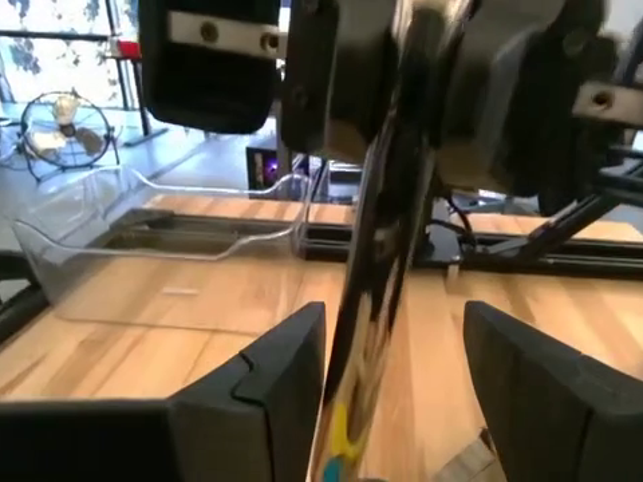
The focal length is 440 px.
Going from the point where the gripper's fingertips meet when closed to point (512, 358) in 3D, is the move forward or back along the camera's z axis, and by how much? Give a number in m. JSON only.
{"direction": "back", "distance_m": 0.032}

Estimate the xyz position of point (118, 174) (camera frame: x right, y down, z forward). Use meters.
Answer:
(-0.235, -0.077, 0.526)

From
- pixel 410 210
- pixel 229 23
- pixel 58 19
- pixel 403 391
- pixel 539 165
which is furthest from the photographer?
pixel 58 19

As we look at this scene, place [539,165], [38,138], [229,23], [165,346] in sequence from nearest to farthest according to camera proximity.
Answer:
1. [539,165]
2. [229,23]
3. [165,346]
4. [38,138]

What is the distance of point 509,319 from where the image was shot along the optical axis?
0.292ft

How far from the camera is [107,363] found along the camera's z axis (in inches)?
14.83

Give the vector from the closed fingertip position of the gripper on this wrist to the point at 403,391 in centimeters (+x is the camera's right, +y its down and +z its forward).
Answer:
(4.6, 10.0, 23.3)

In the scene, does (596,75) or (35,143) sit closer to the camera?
(596,75)

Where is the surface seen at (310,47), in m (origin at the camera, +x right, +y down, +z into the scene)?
(-0.003, -0.054, 0.121)

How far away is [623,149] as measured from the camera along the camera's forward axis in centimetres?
12.9

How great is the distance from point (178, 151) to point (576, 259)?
3.68m

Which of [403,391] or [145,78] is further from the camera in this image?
[403,391]

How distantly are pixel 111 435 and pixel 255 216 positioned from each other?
0.57 metres

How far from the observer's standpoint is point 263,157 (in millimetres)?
2352

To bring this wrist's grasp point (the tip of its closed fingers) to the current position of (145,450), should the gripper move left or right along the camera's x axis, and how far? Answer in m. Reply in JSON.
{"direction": "left", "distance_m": 0.034}

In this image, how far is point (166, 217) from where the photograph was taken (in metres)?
0.61

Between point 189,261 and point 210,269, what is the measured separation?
0.02 meters

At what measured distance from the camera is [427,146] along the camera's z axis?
7.0cm

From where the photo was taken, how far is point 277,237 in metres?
0.39

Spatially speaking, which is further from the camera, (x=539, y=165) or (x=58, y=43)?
(x=58, y=43)

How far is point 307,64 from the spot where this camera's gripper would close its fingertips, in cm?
7.5

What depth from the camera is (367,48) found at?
0.216 feet

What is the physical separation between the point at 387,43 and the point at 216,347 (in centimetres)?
36.5

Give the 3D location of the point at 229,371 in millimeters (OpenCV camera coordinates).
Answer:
(-14, 21, 70)

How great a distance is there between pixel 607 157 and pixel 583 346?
322 mm

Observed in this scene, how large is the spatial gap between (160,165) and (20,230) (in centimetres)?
322.6

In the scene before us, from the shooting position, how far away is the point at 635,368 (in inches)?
13.98
